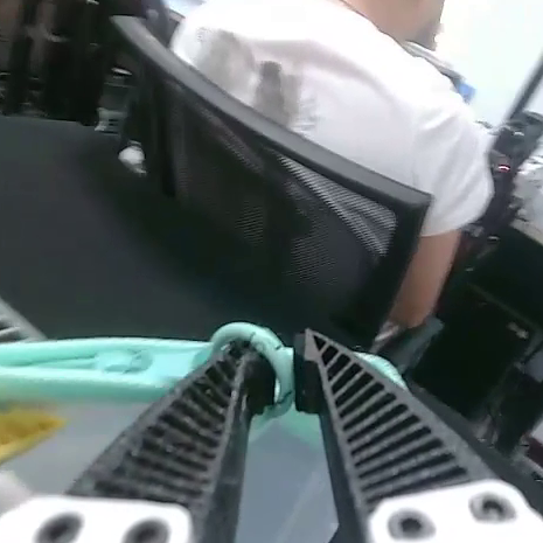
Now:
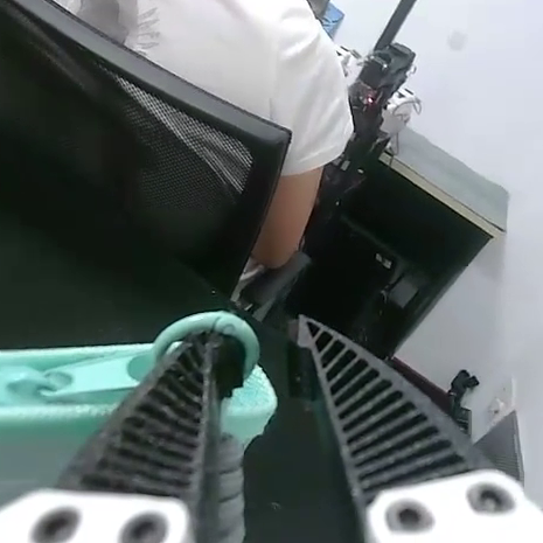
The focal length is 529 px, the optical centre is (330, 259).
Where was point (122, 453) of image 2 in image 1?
on the gripper
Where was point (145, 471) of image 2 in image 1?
on the gripper
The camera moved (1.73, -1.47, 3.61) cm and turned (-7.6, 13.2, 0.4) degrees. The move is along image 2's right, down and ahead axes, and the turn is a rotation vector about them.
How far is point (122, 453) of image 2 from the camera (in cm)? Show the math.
Same point in image 1: it moves with the camera, so can't triangulate
Estimated depth ~ 8.7 cm
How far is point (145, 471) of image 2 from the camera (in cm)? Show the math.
Same point in image 1: it moves with the camera, so can't triangulate
Estimated depth ~ 8.6 cm
